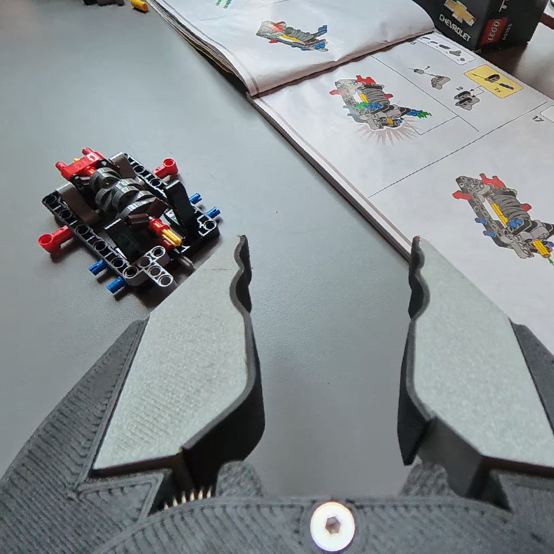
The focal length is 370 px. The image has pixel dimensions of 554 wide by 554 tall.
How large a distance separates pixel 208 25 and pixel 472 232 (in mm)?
298

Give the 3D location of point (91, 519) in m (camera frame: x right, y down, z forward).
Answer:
(-0.026, 0.035, 0.059)

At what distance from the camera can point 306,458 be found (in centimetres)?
15.4

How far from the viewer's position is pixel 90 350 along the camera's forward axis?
19.1 cm

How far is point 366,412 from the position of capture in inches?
6.30

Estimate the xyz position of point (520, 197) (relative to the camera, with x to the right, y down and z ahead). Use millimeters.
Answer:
(154, -51, 210)

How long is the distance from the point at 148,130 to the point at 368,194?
16.5 cm

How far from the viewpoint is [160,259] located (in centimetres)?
19.8

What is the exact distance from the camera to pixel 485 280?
7.18 inches

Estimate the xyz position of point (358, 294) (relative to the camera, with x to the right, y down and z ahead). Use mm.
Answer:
(45, 9, 191)

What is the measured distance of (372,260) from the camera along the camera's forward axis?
0.663ft

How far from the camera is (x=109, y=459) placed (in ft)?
0.219

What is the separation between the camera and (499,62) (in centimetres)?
29.3

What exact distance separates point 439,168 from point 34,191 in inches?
10.05

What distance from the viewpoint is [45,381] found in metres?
0.186
